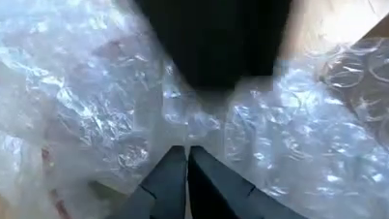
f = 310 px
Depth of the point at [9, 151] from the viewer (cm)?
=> 13.3 centimeters.
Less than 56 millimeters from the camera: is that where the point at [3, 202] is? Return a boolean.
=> False
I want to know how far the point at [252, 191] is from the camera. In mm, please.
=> 74 millimeters.
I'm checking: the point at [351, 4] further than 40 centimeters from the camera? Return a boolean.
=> False
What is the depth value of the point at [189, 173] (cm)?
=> 9.2 centimeters.
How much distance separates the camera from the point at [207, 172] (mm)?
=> 84 millimeters.
